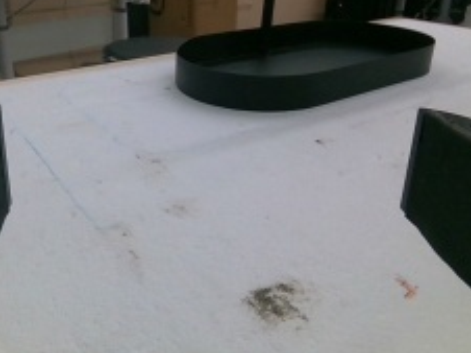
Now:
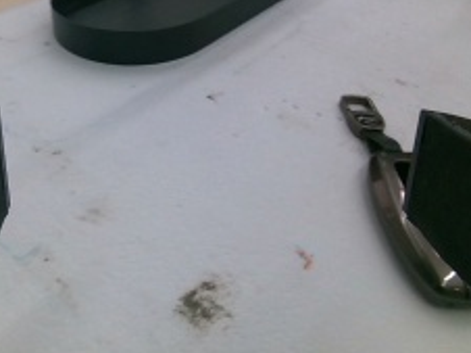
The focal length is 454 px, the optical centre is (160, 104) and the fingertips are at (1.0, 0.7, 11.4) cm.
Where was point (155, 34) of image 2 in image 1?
[269, 81]
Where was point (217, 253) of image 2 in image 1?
[301, 263]
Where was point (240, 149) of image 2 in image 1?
[344, 184]
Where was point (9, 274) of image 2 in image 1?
[87, 238]
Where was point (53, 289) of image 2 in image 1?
[124, 257]
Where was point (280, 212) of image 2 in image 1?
[382, 242]
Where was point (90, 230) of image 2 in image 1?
[172, 221]
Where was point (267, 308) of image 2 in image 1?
[352, 321]
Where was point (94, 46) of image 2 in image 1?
[209, 89]
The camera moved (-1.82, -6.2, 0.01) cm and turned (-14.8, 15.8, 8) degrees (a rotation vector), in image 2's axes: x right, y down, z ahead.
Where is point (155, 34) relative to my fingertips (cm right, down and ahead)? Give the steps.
In image 1: (269, 81)
Lens distortion: small
Without the rotation = (269, 81) rotated by (14.8, -15.8, -8) degrees = (131, -46)
Disparity in y = -46 - 34 = -80 px
Pixels from centre = -46 - 104 = -150 px
Depth = (focal length × move down - pixels from centre × move ahead) / disparity = (454 × (-6.2) - (-150) × 0.01) / (-80) = (-2814.8 - (-1.5)) / (-80) = -2813.3 / (-80) = 35.2 cm
Right of the camera = (x - centre x) × depth / focal length = (155 - 160) × 35.2 / 454 = -0.4 cm
Down from the camera = (y - centre y) × depth / focal length = (34 - 104) × 35.2 / 454 = -5.4 cm
Offset = (right, down, depth) - fingertips = (-0.4, -5.4, 35.2) - (1.0, 0.7, 11.4) = (-1.4, -6.1, 23.8) cm
Between the fingers? no
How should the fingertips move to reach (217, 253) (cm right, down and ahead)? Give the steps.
In image 1: (301, 263)
Lens distortion: small
Without the rotation = (301, 263) rotated by (14.8, -15.8, -8) degrees = (179, 125)
Disparity in y = 125 - 253 = -128 px
Pixels from centre = 125 - 104 = 21 px
Depth = (focal length × move down - pixels from centre × move ahead) / disparity = (454 × (-6.2) - 21 × 0.01) / (-128) = (-2814.8 - 0.21) / (-128) = -2815.01 / (-128) = 22.0 cm
Right of the camera = (x - centre x) × depth / focal length = (217 - 160) × 22.0 / 454 = 2.8 cm
Down from the camera = (y - centre y) × depth / focal length = (253 - 104) × 22.0 / 454 = 7.2 cm
Offset = (right, down, depth) - fingertips = (2.8, 7.2, 22.0) - (1.0, 0.7, 11.4) = (1.8, 6.5, 10.6) cm
Between the fingers? no
